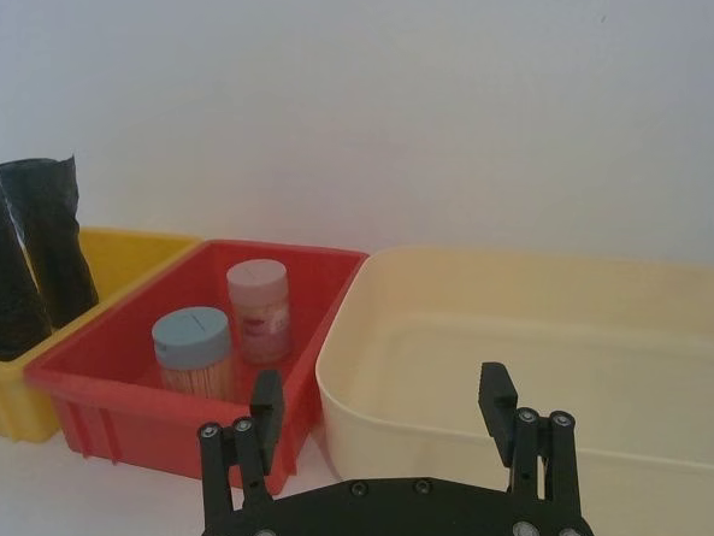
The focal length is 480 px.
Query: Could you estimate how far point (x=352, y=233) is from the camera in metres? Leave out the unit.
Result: 0.54
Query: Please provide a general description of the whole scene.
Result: A black two-fingered gripper is positioned in front of several plastic containers on a white surface, with a plain pale wall behind them. The containers hold a few items on the left side, while the one on the right appears empty.
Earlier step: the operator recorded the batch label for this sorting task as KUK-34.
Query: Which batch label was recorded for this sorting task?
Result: KUK-34
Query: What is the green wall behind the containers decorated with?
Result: The wall is whitish and plain, not green.
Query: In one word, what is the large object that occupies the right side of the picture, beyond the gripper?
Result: Tub
